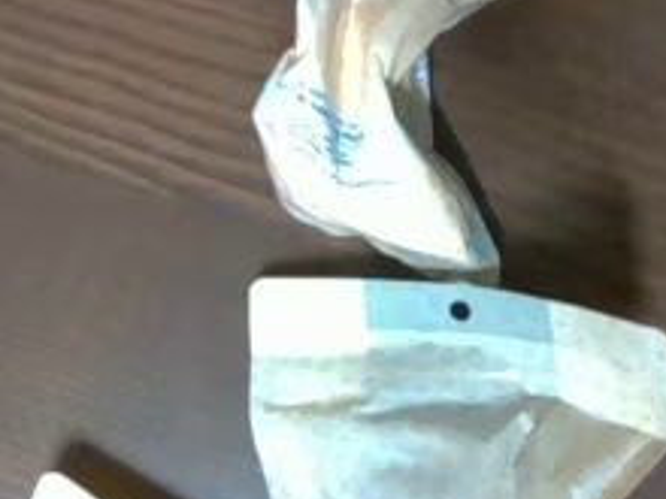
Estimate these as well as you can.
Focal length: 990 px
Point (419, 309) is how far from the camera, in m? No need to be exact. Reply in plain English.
It's 0.35 metres away.

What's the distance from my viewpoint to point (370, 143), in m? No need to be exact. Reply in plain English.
Close to 0.33 metres.

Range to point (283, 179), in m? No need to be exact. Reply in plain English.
Depth: 0.34 metres.

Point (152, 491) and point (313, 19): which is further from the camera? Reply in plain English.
I think point (152, 491).

